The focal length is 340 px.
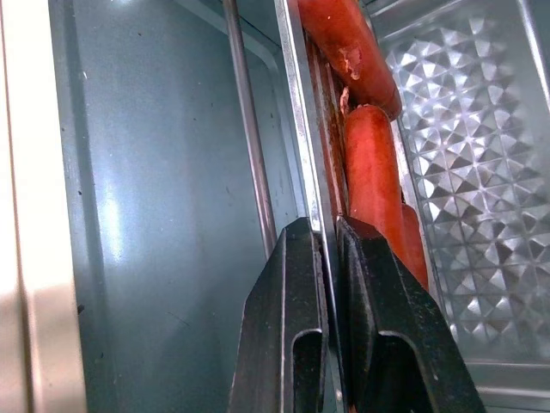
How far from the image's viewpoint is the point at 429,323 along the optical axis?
0.060 m

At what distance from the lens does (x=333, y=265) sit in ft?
0.270

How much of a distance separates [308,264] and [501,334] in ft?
0.570

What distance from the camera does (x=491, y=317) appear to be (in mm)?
187

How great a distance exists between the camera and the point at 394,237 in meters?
0.100

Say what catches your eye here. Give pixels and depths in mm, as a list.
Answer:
- sausage tray (468, 181): 194 mm

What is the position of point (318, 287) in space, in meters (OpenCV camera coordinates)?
(0.009, 0.016, 0.066)

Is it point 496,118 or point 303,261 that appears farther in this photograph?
point 496,118

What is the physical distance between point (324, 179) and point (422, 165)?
139 mm

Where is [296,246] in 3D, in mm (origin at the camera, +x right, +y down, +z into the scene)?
(6, 9, 76)

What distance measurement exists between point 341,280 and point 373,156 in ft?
0.161

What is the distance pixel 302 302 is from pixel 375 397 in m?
0.023

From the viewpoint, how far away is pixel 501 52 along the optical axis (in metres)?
0.187

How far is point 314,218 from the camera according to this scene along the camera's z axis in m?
0.086

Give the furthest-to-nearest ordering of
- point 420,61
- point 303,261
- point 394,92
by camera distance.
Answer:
point 420,61 → point 394,92 → point 303,261

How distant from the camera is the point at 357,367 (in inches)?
2.72

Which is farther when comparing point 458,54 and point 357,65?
point 458,54

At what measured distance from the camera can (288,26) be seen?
96 millimetres
